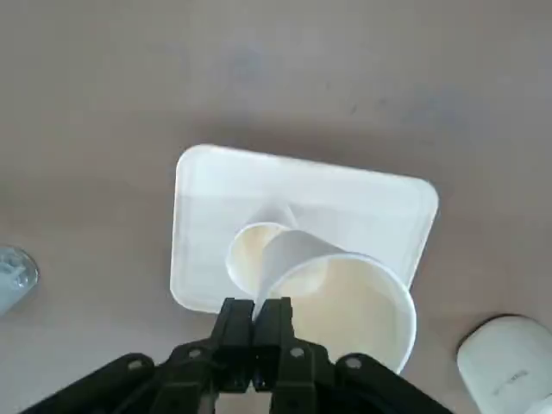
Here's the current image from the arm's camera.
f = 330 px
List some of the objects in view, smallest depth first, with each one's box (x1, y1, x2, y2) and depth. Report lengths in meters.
1. white container: [457, 316, 552, 414]; 0.394 m
2. white plastic tray: [170, 145, 438, 313]; 0.400 m
3. clear plastic bottle: [0, 246, 39, 316]; 0.409 m

